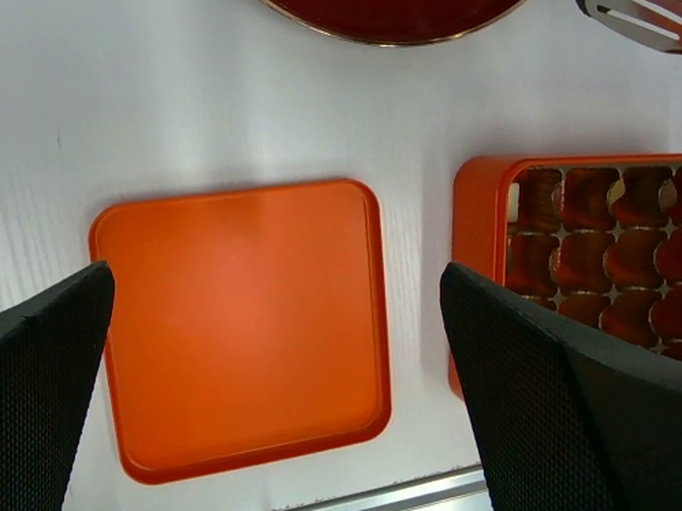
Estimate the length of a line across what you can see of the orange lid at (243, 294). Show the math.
True size ~ 18.5 cm
Endpoints: (229, 193), (266, 460)
Size in pixels = sqrt((266 - 229)**2 + (460 - 193)**2) = 270 px
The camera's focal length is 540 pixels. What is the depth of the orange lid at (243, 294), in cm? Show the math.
Depth = focal length * true size / size in pixels = 540 * 18.5 / 270 = 37.0 cm
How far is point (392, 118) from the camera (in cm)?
36.1
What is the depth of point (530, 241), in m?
0.358
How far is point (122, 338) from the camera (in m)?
0.338
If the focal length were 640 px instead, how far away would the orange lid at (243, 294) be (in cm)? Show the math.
Depth = focal length * true size / size in pixels = 640 * 18.5 / 270 = 43.9 cm
